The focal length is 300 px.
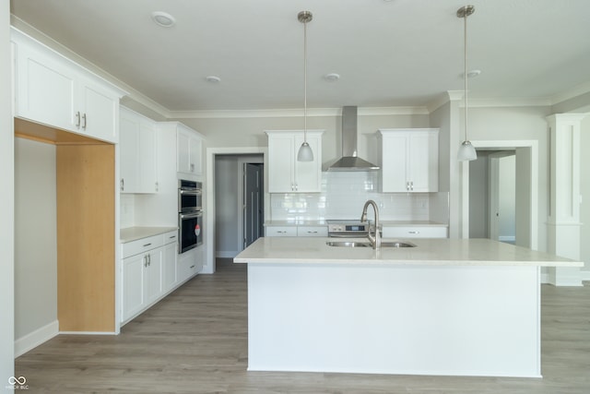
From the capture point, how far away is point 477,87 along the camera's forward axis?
3867mm

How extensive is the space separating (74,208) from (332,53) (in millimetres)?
2914

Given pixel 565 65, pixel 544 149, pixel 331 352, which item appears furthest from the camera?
pixel 544 149

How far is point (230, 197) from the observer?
6305mm

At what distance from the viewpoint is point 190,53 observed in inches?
114

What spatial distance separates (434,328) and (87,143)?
11.0ft

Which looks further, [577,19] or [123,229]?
[123,229]

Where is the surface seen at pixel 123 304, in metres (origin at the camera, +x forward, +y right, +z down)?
(2.91, -1.68, 1.06)

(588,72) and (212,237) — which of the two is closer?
(588,72)

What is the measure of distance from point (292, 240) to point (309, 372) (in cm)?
103

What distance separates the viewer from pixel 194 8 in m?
2.21

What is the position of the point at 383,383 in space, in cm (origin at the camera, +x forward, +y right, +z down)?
(208, 62, 131)

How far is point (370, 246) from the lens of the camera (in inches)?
99.3

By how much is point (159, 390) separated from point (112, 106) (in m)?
2.45

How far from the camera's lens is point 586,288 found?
418 centimetres

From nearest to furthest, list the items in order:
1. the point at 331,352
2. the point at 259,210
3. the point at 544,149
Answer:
the point at 331,352, the point at 544,149, the point at 259,210

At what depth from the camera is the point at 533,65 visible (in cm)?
324

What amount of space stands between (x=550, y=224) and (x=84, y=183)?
19.5 ft

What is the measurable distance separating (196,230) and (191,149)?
4.03 ft

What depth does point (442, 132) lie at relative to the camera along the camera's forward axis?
171 inches

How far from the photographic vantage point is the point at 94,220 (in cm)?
282

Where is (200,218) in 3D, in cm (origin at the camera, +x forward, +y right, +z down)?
(474, -151, 34)

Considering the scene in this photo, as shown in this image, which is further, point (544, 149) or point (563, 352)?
point (544, 149)
